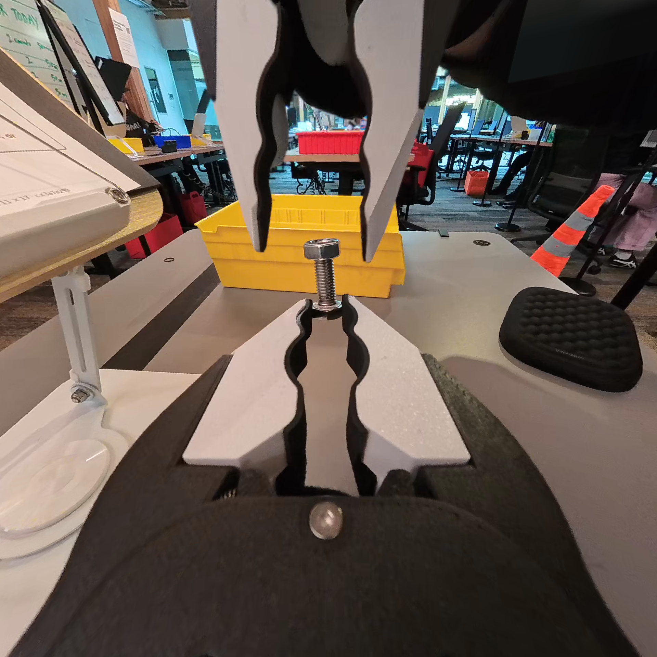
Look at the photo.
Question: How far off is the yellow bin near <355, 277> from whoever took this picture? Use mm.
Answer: About 396 mm

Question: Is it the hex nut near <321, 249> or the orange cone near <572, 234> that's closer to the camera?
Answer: The hex nut

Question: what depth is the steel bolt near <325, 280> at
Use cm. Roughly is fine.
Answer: About 14 cm

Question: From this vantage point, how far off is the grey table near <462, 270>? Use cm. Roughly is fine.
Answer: About 49 cm

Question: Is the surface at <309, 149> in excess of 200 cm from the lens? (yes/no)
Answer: No

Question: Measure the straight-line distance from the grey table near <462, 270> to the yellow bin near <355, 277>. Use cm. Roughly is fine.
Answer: About 23 cm

